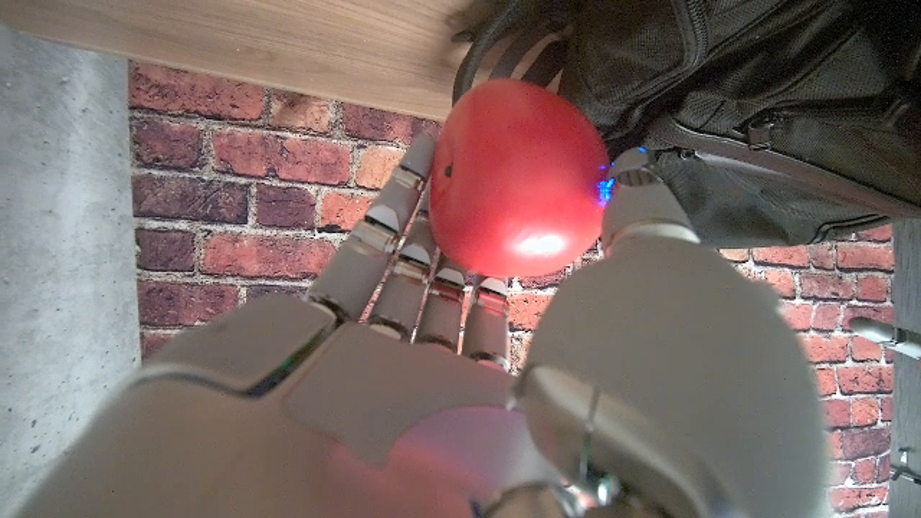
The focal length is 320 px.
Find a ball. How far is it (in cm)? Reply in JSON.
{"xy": [520, 176], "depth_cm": 10.6}
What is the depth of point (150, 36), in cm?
35.7
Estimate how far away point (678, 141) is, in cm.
23.1
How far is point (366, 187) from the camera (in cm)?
51.5
